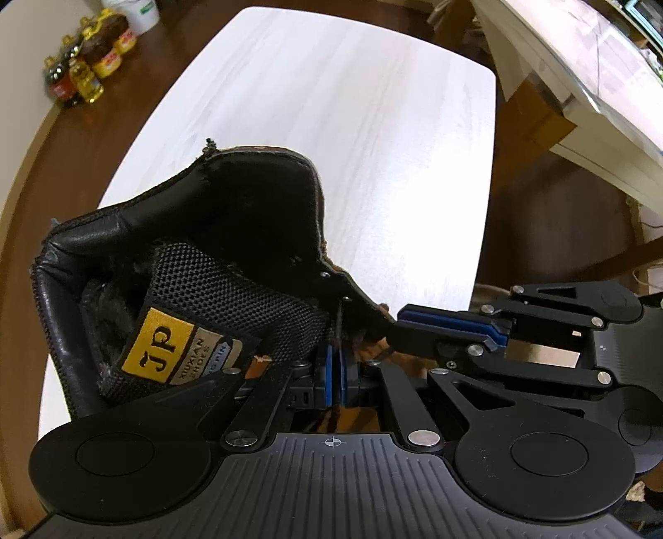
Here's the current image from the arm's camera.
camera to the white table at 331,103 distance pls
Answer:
29.5 centimetres.
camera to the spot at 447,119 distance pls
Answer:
30.0 centimetres.
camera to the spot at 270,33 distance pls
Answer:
31.2 centimetres.
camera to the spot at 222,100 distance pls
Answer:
29.1 centimetres.
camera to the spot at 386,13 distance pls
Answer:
117.7 centimetres.
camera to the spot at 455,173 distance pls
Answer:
29.1 centimetres.
